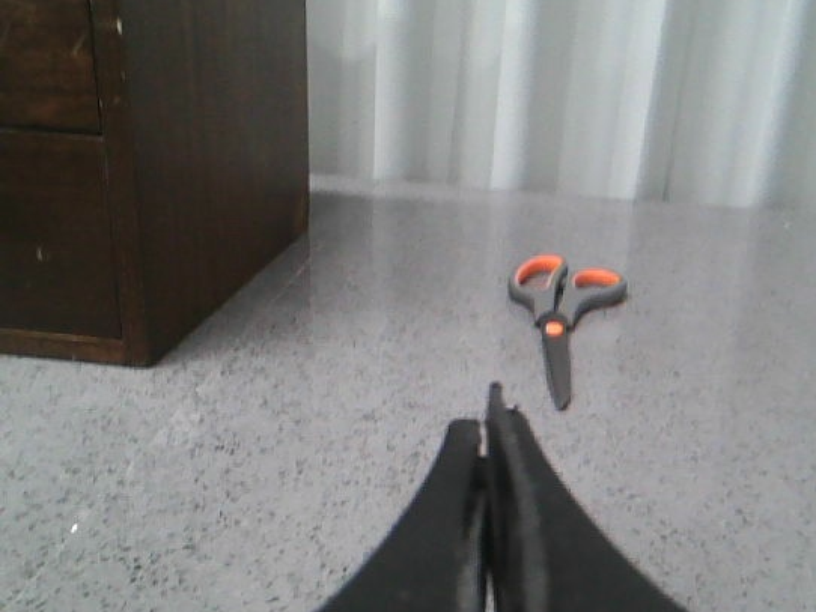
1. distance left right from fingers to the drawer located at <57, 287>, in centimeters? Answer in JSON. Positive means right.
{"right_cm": -20.0}
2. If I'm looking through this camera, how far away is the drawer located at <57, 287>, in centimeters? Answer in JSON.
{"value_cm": 34.9}
